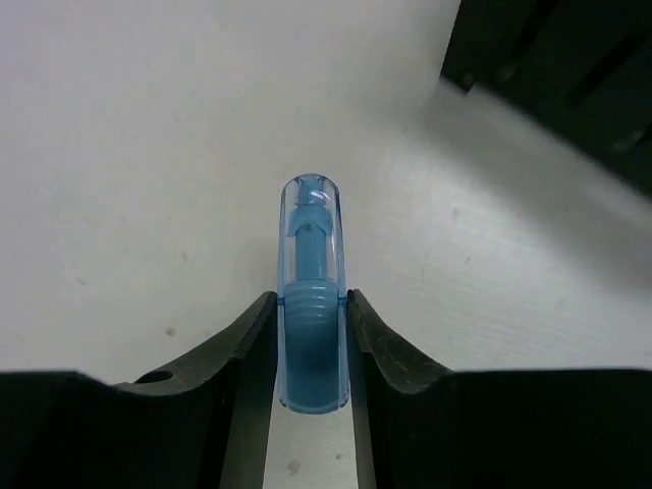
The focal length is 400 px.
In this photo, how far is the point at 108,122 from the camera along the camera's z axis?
26.1 centimetres

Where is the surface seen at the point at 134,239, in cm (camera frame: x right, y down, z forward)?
(-12.2, -0.5, 25.2)

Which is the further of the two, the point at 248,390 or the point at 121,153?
the point at 121,153

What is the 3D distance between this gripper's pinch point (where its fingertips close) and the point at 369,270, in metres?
0.088

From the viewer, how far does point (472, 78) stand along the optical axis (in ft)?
0.716

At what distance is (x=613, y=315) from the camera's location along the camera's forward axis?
0.213 metres

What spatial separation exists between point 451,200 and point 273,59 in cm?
14.0

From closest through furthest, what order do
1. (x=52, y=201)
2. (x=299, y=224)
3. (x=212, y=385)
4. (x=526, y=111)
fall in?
(x=212, y=385) → (x=299, y=224) → (x=526, y=111) → (x=52, y=201)

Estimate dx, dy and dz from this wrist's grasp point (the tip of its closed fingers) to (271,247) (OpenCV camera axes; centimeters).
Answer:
(-2.8, -1.9, 9.2)

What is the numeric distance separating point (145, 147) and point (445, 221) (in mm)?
193

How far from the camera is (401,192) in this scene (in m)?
0.233

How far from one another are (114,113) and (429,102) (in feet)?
0.659

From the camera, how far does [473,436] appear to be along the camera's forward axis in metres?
0.030

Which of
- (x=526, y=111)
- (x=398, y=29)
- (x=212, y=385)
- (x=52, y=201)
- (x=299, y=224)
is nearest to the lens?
(x=212, y=385)

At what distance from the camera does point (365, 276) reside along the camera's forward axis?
232 millimetres

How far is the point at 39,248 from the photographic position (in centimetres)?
26.1

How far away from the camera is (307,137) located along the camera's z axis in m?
0.243

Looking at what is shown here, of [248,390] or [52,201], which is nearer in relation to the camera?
[248,390]

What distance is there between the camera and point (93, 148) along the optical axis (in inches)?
10.29

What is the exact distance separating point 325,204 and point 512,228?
12.6 cm

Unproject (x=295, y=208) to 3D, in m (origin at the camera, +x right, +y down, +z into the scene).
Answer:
(-0.012, -0.015, 0.152)

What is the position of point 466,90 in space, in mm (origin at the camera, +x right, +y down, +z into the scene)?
(80, -91, 232)

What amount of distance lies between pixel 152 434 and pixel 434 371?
5.0cm

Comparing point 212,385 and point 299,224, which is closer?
point 212,385

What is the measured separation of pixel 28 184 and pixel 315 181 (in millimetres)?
225

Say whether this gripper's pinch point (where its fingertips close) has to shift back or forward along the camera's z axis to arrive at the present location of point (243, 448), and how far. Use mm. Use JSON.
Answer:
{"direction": "back", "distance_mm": 70}

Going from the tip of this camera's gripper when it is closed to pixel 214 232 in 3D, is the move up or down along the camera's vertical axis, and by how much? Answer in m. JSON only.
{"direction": "up", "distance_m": 0.028}
